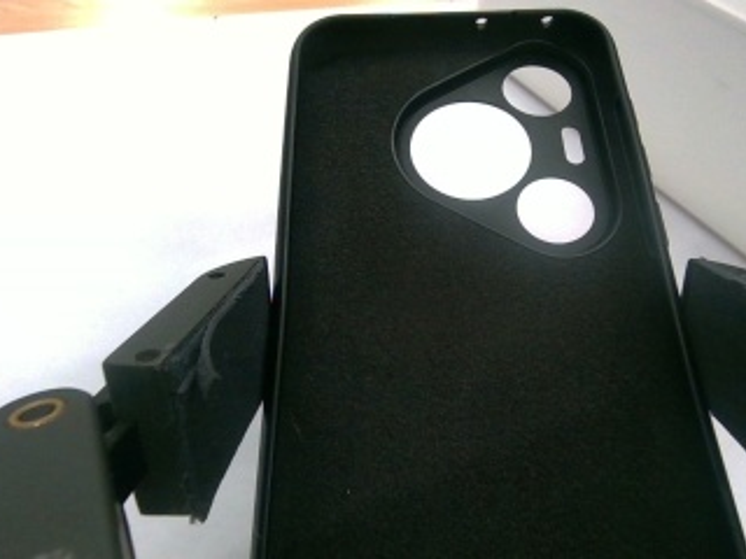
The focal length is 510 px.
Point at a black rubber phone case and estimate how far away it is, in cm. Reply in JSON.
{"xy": [488, 425], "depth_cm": 8.6}
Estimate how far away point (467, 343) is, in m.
0.09
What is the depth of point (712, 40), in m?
0.23
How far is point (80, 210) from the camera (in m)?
0.21
